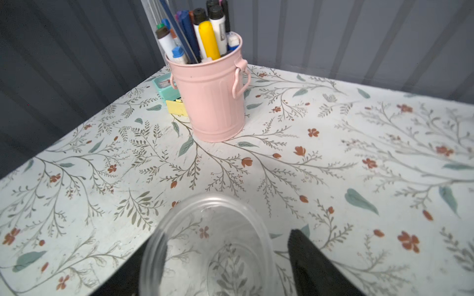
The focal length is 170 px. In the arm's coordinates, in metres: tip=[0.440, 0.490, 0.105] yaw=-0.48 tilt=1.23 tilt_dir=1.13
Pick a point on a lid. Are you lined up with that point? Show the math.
Lid: at (200, 12)
Going straight down, the gripper lands at: (240, 269)
Offset right in the picture ≈ -0.023 m
Offset up in the picture ≈ 0.173 m
Picture right, in the arm's axes = (cos(yaw), sin(yaw)) = (cos(-0.48), sin(-0.48)) = (0.887, -0.462)
Picture up, in the arm's axes = (-sin(yaw), cos(yaw)) = (0.462, 0.887)
Move = offset right * picture right + offset up * picture up = -0.023 * (0.887, -0.462) + 0.173 * (0.462, 0.887) = (0.060, 0.164) m
Target = tip + move = (0.440, 0.490) + (0.060, 0.164) = (0.500, 0.654) m
Length of the move = sqrt(0.060^2 + 0.164^2) = 0.175 m
Lined up (within 0.02 m)? 0.175 >= 0.02, so no
